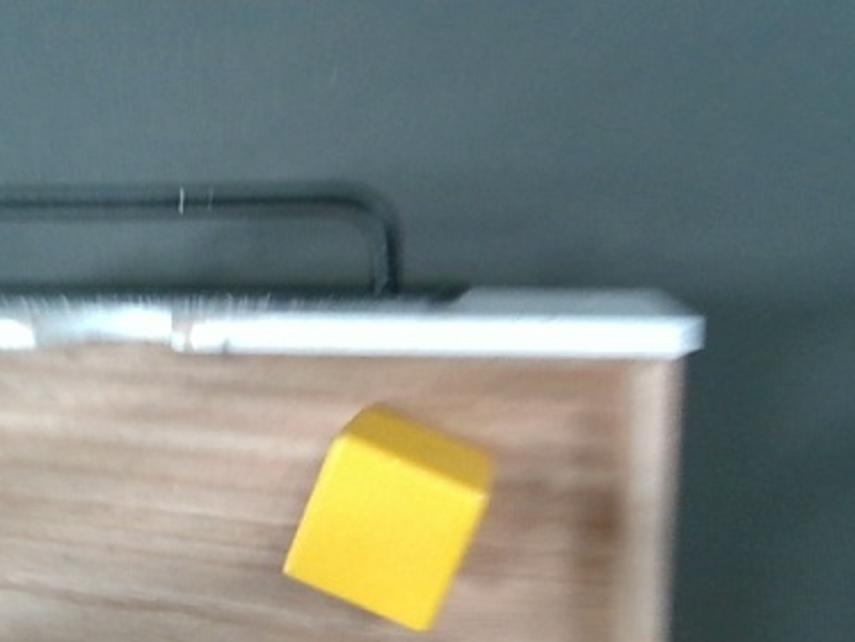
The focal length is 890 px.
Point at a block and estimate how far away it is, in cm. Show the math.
Position in the image: (389, 517)
Opposite edges: (354, 603), (429, 427)
Apparent size = √((429 - 354)² + (603 - 427)²) = 191 px
True size ≈ 6.1 cm
Depth = focal length · true size / apparent size = 890 · 6.1 / 191 = 28.4 cm
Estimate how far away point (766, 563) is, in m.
0.425
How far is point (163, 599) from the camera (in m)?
0.320
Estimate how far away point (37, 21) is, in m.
0.396
